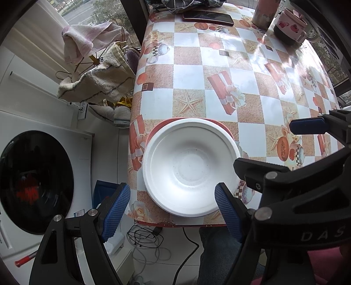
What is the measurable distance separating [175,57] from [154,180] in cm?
25.8

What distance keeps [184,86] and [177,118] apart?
7.0cm

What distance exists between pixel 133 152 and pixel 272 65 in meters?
0.399

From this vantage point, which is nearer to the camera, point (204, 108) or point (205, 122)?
point (205, 122)

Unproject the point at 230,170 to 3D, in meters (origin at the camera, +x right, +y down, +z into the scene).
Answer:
(0.086, 0.033, 0.188)

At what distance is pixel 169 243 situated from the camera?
73.1cm

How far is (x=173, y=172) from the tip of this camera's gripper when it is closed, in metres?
0.081

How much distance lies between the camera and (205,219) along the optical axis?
0.217 meters

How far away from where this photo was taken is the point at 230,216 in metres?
0.074

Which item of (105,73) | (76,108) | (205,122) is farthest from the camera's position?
(76,108)

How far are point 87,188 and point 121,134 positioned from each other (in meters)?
0.432

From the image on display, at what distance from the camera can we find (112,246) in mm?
613

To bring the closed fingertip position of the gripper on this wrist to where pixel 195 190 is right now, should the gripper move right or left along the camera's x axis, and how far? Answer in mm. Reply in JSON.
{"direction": "right", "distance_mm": 37}

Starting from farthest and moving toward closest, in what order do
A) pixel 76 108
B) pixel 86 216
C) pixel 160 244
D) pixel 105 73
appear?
pixel 76 108, pixel 160 244, pixel 105 73, pixel 86 216

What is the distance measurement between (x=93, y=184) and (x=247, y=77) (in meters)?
1.013

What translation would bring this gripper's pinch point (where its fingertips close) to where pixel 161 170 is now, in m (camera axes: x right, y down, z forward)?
(-0.016, -0.002, 0.075)

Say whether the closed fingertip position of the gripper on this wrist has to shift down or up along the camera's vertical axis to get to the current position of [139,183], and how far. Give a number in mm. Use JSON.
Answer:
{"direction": "down", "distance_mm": 27}

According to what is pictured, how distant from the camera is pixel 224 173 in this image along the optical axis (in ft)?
0.632

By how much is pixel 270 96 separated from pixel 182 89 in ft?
0.648

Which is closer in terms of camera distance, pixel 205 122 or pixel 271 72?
pixel 205 122

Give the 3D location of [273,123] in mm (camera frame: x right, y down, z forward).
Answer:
(209, -53, 219)

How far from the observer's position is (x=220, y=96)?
9.29 inches

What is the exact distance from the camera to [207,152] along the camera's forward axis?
20.7cm

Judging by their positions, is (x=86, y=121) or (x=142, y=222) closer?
(x=142, y=222)

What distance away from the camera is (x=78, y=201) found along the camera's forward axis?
2.070 feet

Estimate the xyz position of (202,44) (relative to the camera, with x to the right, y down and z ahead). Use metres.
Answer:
(0.074, -0.252, 0.249)

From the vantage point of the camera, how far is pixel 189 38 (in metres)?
0.253
